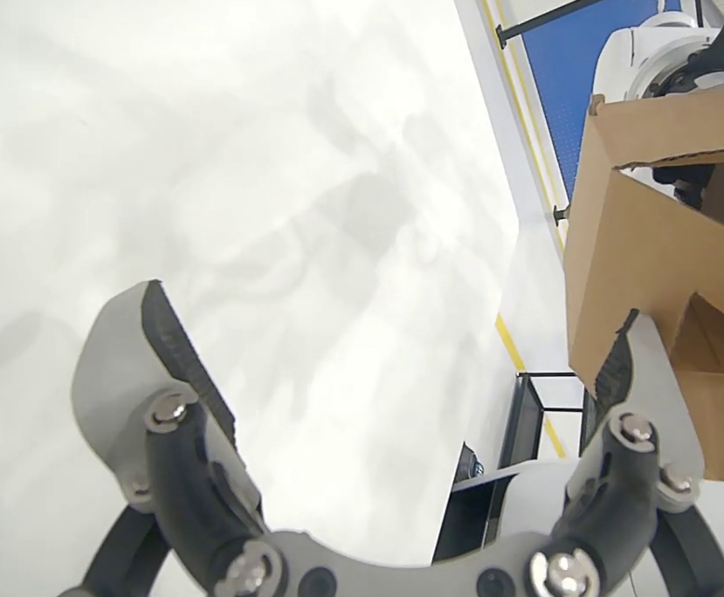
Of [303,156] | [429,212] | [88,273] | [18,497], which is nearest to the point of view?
[18,497]

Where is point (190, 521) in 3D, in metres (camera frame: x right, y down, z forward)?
(-0.026, 0.034, 0.066)

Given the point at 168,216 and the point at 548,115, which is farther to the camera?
the point at 548,115

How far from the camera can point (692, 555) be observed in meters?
0.06

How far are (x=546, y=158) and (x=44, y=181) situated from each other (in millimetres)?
3556

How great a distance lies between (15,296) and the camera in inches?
6.86

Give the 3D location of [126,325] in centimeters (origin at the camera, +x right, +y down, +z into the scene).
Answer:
(-4.9, 0.6, 9.2)

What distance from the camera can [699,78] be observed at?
20.7cm

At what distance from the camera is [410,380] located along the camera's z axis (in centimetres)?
41.0

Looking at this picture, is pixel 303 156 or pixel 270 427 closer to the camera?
pixel 270 427

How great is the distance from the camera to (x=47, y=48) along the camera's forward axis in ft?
0.62

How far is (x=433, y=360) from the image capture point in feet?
1.49

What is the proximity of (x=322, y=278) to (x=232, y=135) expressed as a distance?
0.11 metres

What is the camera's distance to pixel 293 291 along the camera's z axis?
297 mm

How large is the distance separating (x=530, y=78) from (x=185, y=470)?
3346 mm

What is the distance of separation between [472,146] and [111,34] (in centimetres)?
49.5

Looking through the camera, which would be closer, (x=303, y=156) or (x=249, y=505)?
(x=249, y=505)

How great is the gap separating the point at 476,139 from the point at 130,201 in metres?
0.53

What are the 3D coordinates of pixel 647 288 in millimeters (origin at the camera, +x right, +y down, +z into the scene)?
(84, -3, 113)

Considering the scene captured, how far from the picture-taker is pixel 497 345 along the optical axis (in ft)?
7.12

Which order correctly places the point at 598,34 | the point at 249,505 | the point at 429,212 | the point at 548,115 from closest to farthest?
the point at 249,505
the point at 429,212
the point at 598,34
the point at 548,115

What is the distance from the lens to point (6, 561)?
0.16 metres

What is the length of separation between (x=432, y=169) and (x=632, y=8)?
2749 millimetres
